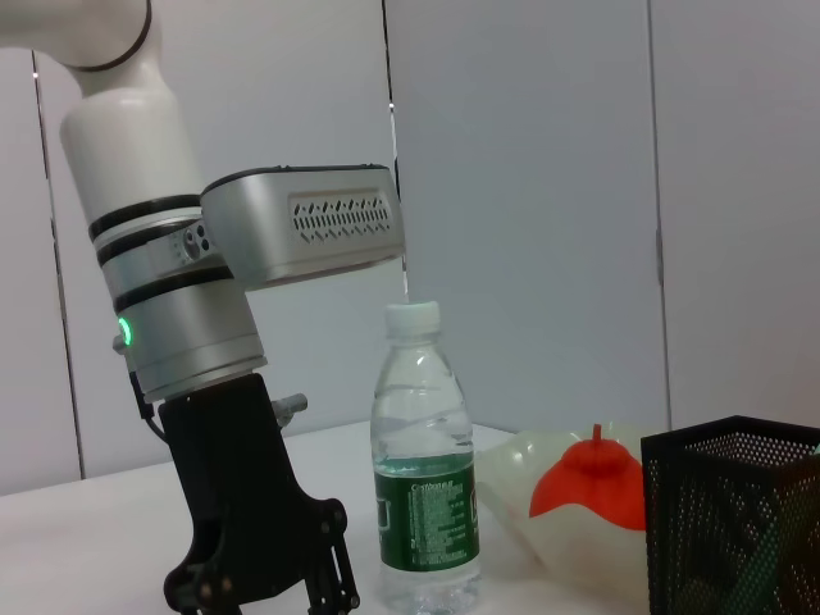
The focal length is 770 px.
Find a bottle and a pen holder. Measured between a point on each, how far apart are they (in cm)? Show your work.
Bottle: pixel (419, 423), depth ≈ 43.2 cm
Pen holder: pixel (730, 483), depth ≈ 32.9 cm
Difference in the image plane ≈ 13.1 cm
Depth difference = 43.2 - 32.9 = 10.3 cm
Total distance = √(difference in the image plane² + depth difference²) = √(13.1² + 10.3²) = 16.7 cm
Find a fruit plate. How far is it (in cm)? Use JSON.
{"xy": [584, 551], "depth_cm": 44.0}
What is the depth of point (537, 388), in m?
0.805
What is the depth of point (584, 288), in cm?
72.7
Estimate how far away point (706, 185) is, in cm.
60.2
